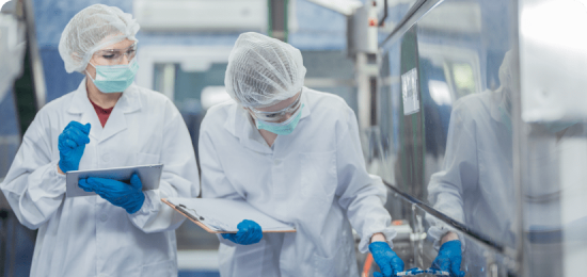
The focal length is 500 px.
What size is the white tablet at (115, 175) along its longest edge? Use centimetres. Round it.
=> I'd say 22 centimeters.
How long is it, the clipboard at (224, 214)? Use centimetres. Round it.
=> Around 31 centimeters, longest side.
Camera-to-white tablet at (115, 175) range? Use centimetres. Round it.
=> Depth: 113 centimeters.
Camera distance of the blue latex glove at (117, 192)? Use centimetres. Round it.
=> Somewhere near 113 centimeters.
